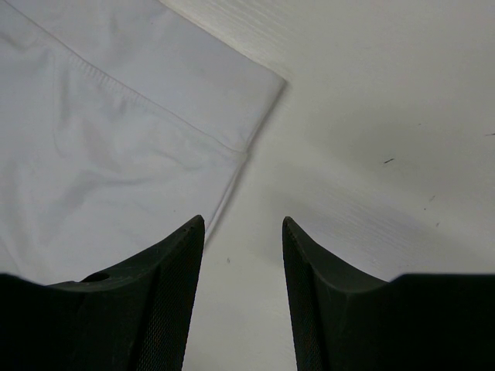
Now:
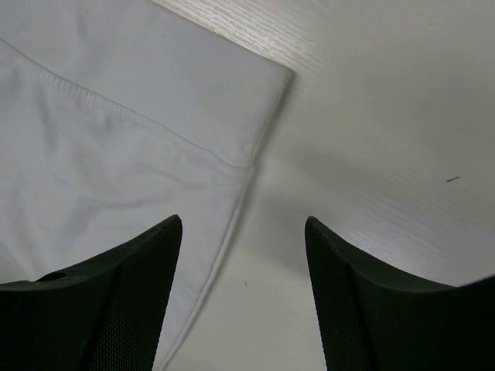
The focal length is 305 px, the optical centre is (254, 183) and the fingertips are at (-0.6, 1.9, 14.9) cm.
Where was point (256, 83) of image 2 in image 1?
[255, 86]
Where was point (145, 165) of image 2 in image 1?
[150, 146]
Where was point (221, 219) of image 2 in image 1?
[215, 196]
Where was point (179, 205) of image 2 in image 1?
[177, 185]
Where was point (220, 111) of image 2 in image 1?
[224, 105]
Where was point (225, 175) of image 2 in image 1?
[224, 156]
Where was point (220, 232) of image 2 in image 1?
[212, 208]
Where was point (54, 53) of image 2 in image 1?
[84, 42]
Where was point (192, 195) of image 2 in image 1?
[191, 176]
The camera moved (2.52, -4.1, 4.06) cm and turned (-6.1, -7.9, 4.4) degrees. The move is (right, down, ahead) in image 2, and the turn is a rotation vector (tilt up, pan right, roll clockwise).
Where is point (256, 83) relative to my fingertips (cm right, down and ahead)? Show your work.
Match in image 1: (255, 86)
Lens distortion: small
Without the rotation = (255, 86) rotated by (6.1, 7.9, -4.4) degrees = (289, 46)
Parallax in y = 46 - 83 = -37 px
Pixels from centre = 46 - 183 = -137 px
Depth = (focal length * move down - pixels from centre * move ahead) / parallax = (305 * (-4.1) - (-137) * 4.06) / (-37) = (-1250.5 - (-556.22)) / (-37) = -694.28 / (-37) = 18.8 cm
Right of the camera = (x - centre x) * depth / focal length = (256 - 254) * 18.8 / 305 = 0.1 cm
Down from the camera = (y - centre y) * depth / focal length = (83 - 183) * 18.8 / 305 = -6.2 cm
From the fingertips = (right, down, depth) - fingertips = (0.1, -6.2, 18.8) - (-0.6, 1.9, 14.9) = (0.7, -8.1, 3.9) cm
Between the fingers? no
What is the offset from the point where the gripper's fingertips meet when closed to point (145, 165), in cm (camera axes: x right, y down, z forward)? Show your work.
Match in image 1: (150, 146)
Lens distortion: small
Without the rotation = (150, 146) rotated by (6.1, 7.9, -4.4) degrees = (190, 121)
Parallax in x = 190 - 145 = 45 px
Pixels from centre = 190 - 254 = -64 px
Depth = (focal length * move right - pixels from centre * move ahead) / parallax = (305 * 2.52 - (-64) * 4.06) / 45 = (768.6 - (-259.84)) / 45 = 1028.44 / 45 = 22.9 cm
Right of the camera = (x - centre x) * depth / focal length = (145 - 254) * 22.9 / 305 = -8.2 cm
Down from the camera = (y - centre y) * depth / focal length = (165 - 183) * 22.9 / 305 = -1.4 cm
From the fingertips = (right, down, depth) - fingertips = (-8.2, -1.4, 22.9) - (-0.6, 1.9, 14.9) = (-7.6, -3.3, 8.0) cm
Between the fingers? no
